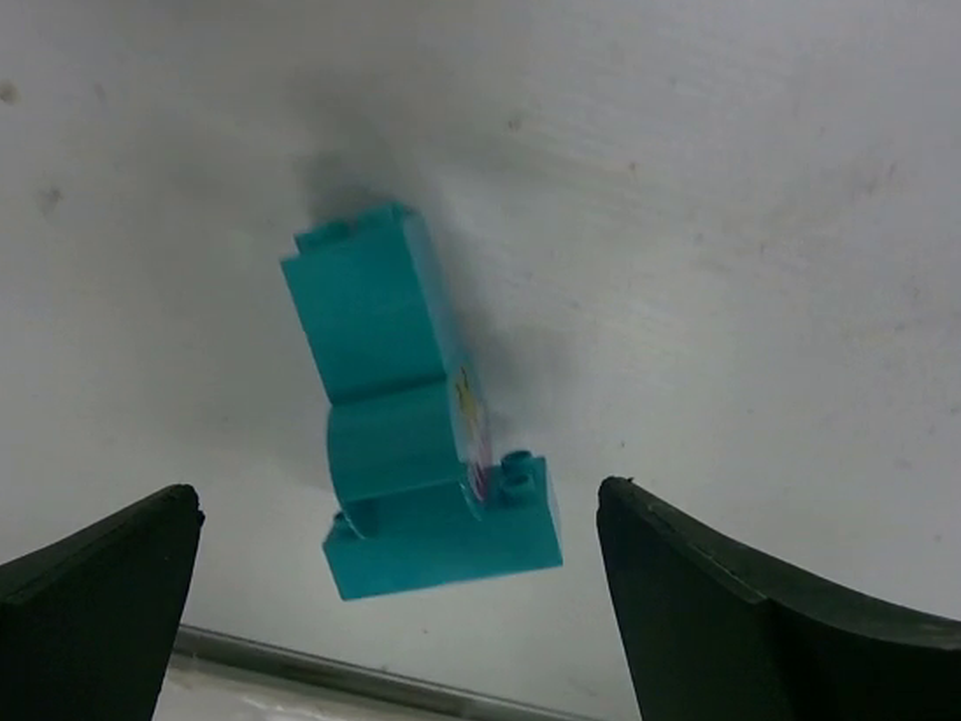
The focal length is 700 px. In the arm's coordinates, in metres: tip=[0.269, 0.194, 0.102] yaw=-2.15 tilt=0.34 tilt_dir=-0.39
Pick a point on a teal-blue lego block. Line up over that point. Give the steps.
Teal-blue lego block: pixel (430, 516)
Going straight down, the gripper lands at: (404, 442)
Error right in the image ≈ 0.006 m
Error up in the image ≈ -0.024 m
Image right, in the arm's axes = (cos(yaw), sin(yaw)) = (cos(-2.15), sin(-2.15)) = (-0.547, -0.837)
Image up, in the arm's axes = (-sin(yaw), cos(yaw)) = (0.837, -0.547)
Move = error right × image right + error up × image up = 0.006 × (-0.547, -0.837) + (-0.024) × (0.837, -0.547) = (-0.023, 0.008) m
New position = tip + move = (0.269, 0.194) + (-0.023, 0.008) = (0.246, 0.202) m
Length of the move = √((-0.023)² + 0.008²) = 0.024 m
Lined up to begin with (within 0.02 m)? 0.024 ≥ 0.02, so no
